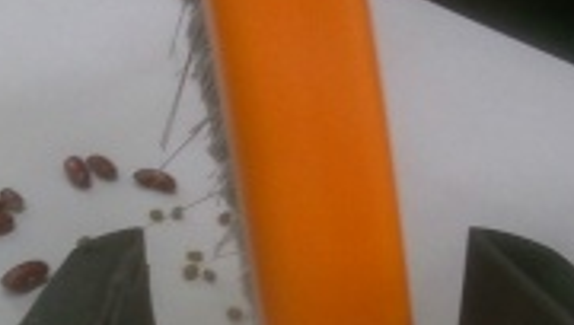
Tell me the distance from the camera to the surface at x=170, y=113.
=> 322 millimeters
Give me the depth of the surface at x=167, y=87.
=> 341 millimeters
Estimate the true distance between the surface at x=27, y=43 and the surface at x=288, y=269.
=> 295 millimeters
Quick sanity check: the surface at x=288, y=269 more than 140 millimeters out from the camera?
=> no
